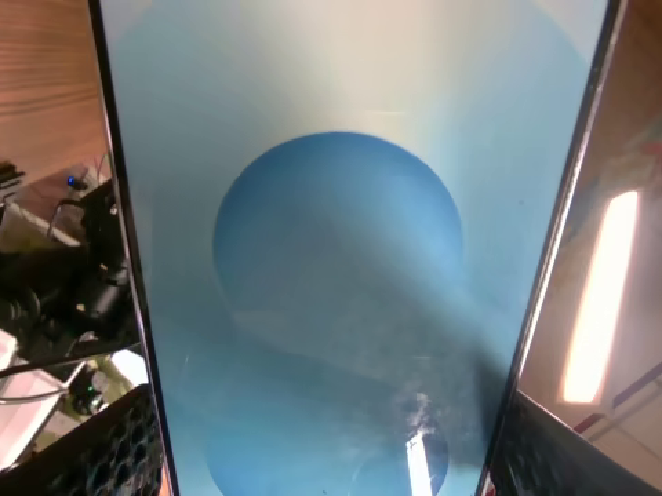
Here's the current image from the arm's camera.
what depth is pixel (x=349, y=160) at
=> 6.8cm
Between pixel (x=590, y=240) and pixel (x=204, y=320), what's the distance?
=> 254.4cm
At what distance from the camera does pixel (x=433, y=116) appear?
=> 6.5cm
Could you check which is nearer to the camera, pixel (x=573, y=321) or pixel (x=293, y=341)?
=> pixel (x=293, y=341)
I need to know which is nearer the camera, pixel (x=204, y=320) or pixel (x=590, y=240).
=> pixel (x=204, y=320)
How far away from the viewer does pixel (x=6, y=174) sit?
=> 54.0cm
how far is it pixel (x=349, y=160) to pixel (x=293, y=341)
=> 3.4cm
